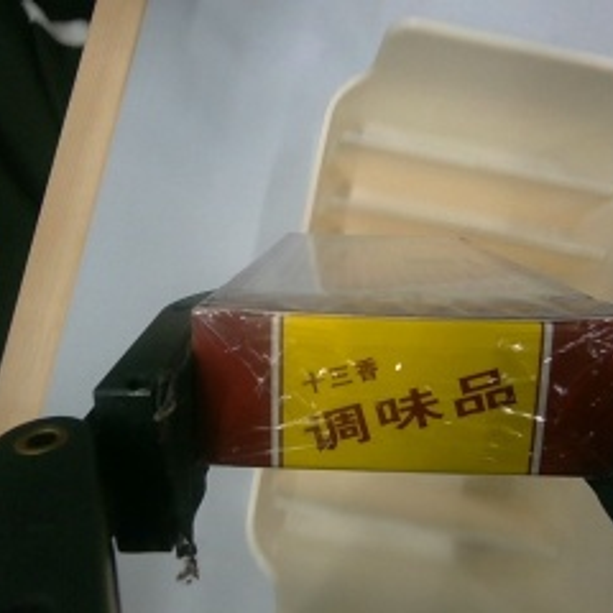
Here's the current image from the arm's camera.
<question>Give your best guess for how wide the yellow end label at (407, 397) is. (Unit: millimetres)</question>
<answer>~18mm</answer>
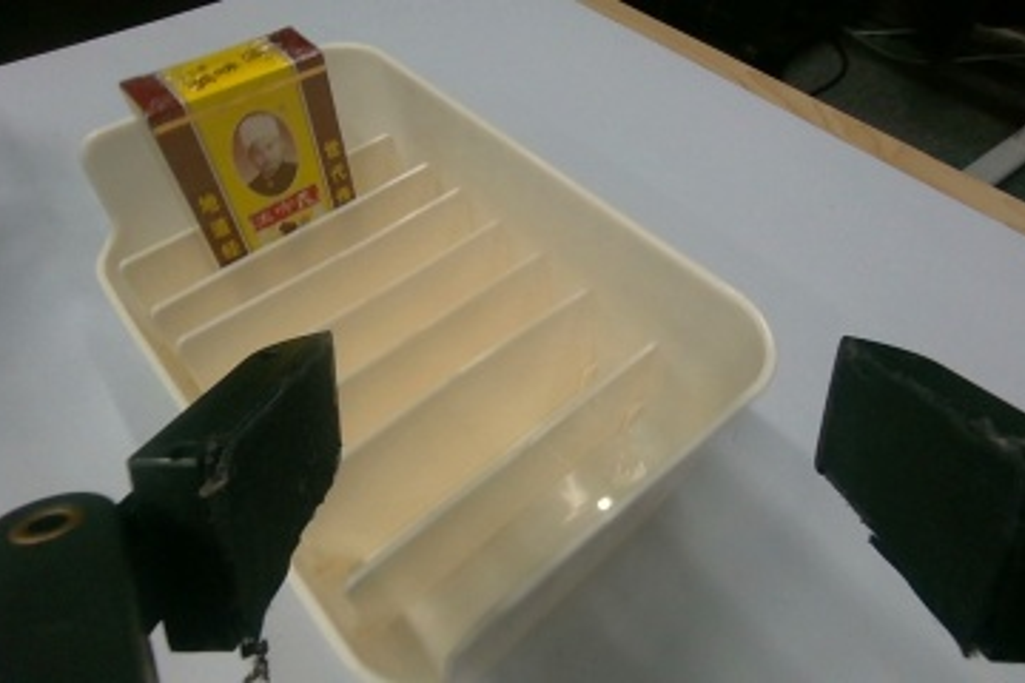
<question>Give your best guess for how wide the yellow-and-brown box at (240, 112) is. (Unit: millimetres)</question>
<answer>~57mm</answer>
